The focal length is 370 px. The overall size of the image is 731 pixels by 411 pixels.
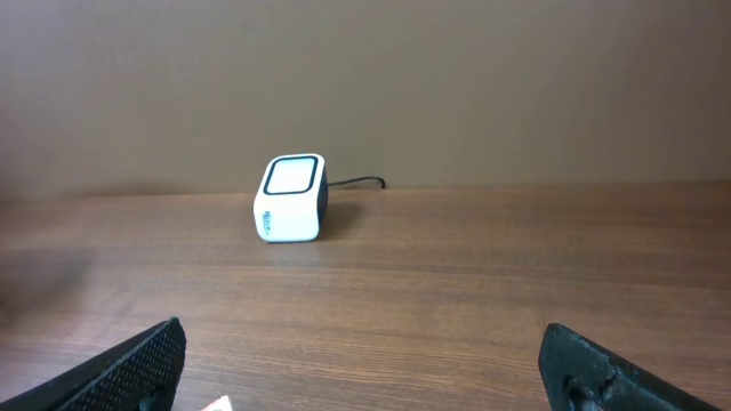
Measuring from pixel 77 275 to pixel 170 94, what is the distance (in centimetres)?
32.7

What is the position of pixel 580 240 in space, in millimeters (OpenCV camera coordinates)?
(262, 43, 441)

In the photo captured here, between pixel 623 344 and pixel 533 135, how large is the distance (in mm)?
336

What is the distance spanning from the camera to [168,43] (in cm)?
60.1

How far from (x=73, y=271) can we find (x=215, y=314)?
0.27 meters

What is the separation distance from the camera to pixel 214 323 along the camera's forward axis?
38.2 centimetres

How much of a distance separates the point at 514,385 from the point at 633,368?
24.7cm

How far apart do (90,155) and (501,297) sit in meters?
0.81

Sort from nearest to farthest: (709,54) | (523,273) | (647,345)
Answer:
1. (647,345)
2. (523,273)
3. (709,54)

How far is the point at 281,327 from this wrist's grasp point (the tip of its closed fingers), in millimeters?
297

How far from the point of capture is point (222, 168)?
694 mm

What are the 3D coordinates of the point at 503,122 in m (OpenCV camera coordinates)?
(0.212, -0.123, 0.556)

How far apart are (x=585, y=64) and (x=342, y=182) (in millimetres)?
403

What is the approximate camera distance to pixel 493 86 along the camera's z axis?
534 mm

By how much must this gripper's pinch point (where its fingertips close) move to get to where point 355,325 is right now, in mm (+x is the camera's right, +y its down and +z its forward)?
(-6, 83, 263)

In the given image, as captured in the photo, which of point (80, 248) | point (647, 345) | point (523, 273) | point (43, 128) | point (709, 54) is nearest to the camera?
point (647, 345)

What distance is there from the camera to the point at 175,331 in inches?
3.60

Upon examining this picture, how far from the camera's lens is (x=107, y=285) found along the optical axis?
46.9 cm

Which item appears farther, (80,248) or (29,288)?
(80,248)

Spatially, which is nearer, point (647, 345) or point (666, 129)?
point (647, 345)

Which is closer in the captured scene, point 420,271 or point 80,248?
point 420,271

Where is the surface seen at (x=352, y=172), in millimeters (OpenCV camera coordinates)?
(-17, -54, 646)

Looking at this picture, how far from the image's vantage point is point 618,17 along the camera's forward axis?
18.34 inches

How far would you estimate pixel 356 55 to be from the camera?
0.55 m

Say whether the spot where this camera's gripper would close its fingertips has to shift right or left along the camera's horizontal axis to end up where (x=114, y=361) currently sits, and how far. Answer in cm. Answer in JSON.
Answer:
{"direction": "left", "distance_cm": 4.7}

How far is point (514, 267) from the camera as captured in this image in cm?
40.9

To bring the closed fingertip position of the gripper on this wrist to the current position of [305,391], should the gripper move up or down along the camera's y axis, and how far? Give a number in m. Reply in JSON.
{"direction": "down", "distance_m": 0.116}
